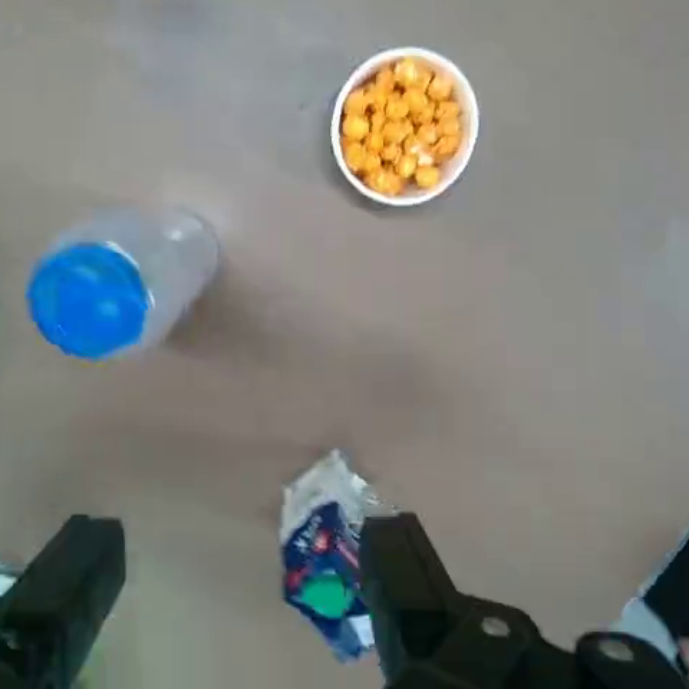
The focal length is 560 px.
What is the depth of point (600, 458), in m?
0.588
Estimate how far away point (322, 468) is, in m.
0.575
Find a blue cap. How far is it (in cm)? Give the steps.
Location: (86, 290)
Opposite edges: (36, 323), (140, 277)
Apparent span = sqrt((140 - 36)**2 + (323 - 277)**2) = 114 px
Real span ~ 6.3 cm
Distance = focal length * real span / apparent span = 560 * 6.3 / 114 = 30.9 cm
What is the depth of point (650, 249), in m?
0.527
